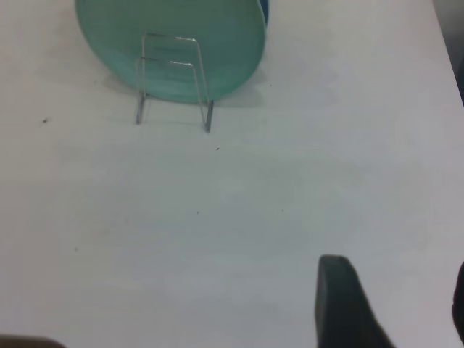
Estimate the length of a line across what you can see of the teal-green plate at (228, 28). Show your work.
True size ≈ 19.9 cm
Edge pixels: (93, 51), (262, 51)
Size in pixels = 262 - 93 = 169 px
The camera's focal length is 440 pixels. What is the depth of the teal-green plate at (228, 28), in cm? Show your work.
Depth = focal length × true size / size in pixels = 440 × 19.9 / 169 = 51.8 cm
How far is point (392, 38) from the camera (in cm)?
63.0
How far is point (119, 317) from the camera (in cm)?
41.6
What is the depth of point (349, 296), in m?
0.100
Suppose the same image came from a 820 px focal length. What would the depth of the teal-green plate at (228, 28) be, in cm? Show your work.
Depth = focal length × true size / size in pixels = 820 × 19.9 / 169 = 96.6 cm
